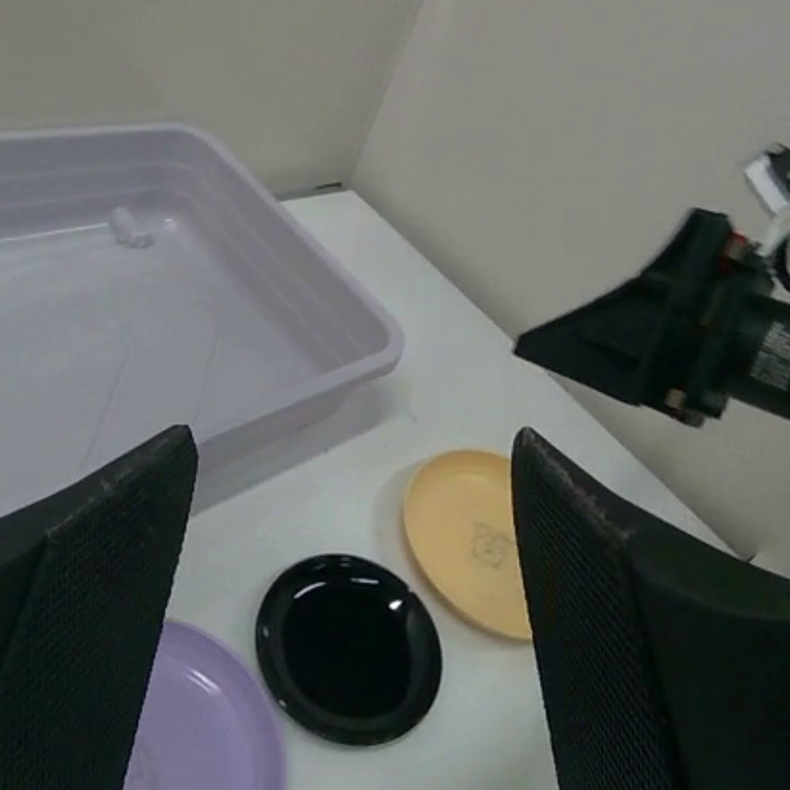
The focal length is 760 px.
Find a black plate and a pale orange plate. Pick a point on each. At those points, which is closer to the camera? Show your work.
Black plate: pixel (346, 639), depth ≈ 58.1 cm
Pale orange plate: pixel (458, 498), depth ≈ 73.4 cm
Compare the depths: 58.1 < 73.4
Closer: black plate
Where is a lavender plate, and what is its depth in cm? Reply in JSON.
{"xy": [210, 748], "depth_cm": 49.3}
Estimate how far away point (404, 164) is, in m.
1.049
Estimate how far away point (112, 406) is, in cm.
65.8
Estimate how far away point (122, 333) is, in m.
0.723
